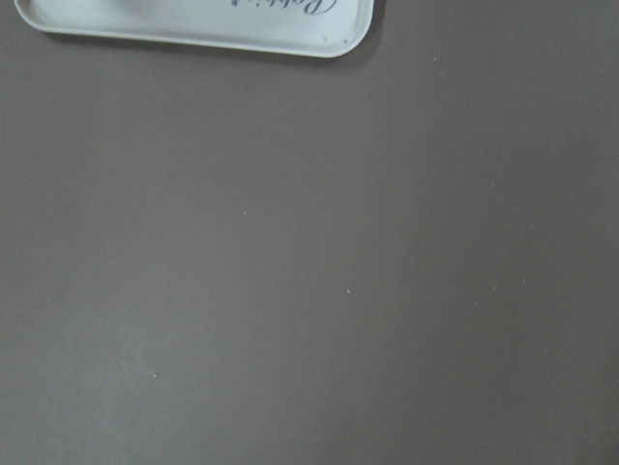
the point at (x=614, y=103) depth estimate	35.2 centimetres
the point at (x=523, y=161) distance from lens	36.5 centimetres
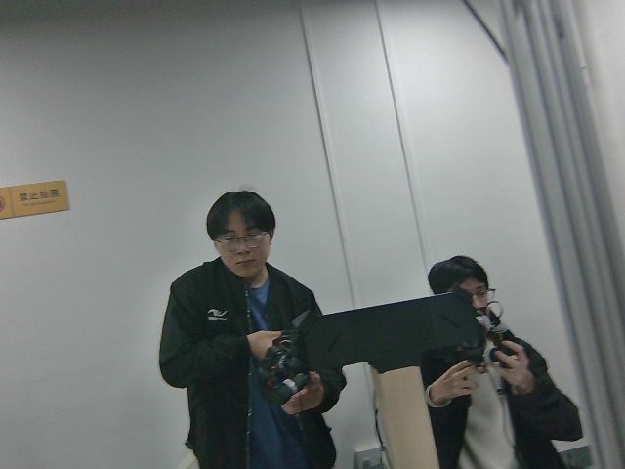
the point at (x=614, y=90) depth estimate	211.2 centimetres
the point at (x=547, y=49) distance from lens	44.7 centimetres
